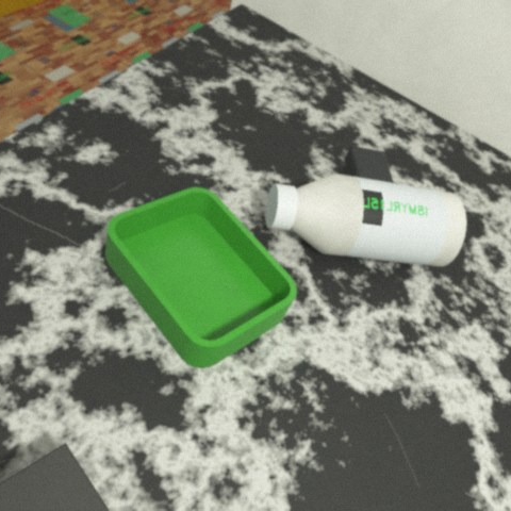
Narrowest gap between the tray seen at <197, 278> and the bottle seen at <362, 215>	1.7 centimetres
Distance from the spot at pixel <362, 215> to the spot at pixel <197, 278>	11.4 centimetres
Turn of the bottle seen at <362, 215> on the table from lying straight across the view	4 degrees
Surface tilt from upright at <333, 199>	54 degrees
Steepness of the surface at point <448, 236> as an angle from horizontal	54 degrees
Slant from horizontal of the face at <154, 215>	90 degrees
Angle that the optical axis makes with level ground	49 degrees
